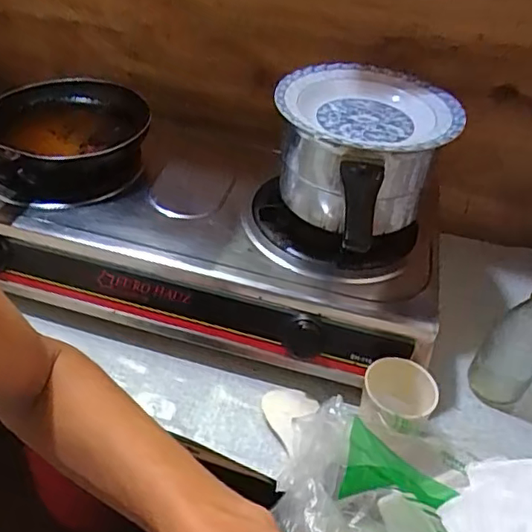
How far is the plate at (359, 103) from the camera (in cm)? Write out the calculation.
Opposite edges: (275, 88), (464, 127)
Physical span ≈ 24.0 cm
Apparent span = √((464 - 275)² + (127 - 88)²) = 193 px
Focal length ≈ 560 px
Distance from the camera = focal length × physical span / apparent span = 560 × 24.0 / 193 = 69.6 cm
